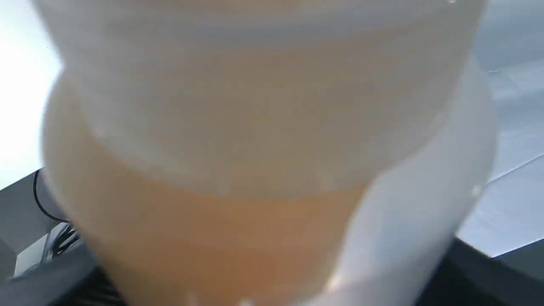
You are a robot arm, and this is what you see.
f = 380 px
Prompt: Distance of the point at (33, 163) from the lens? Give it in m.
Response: 0.476

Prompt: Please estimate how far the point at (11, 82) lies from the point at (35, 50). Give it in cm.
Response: 3.8

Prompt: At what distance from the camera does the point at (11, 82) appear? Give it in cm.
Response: 33.7

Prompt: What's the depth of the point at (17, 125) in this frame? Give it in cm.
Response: 39.2

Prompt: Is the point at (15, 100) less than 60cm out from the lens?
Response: Yes

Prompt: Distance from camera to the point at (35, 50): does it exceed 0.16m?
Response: Yes

